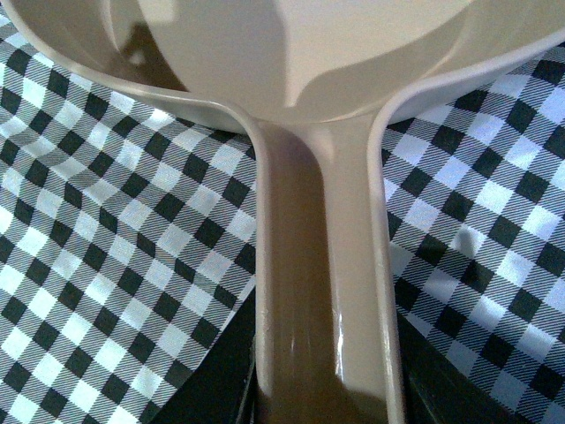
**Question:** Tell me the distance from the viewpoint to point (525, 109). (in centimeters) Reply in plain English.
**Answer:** The camera sees point (525, 109) at a depth of 13.6 centimeters.

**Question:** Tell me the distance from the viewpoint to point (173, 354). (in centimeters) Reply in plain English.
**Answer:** The camera sees point (173, 354) at a depth of 14.7 centimeters.

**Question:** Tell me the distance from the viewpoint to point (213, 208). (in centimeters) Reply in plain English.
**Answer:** The camera sees point (213, 208) at a depth of 15.0 centimeters.

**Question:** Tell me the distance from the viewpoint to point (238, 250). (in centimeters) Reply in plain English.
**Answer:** The camera sees point (238, 250) at a depth of 14.6 centimeters.

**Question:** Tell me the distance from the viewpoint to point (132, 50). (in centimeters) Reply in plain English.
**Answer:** The camera sees point (132, 50) at a depth of 15.8 centimeters.

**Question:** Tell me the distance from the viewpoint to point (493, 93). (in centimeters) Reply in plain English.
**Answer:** The camera sees point (493, 93) at a depth of 13.8 centimeters.

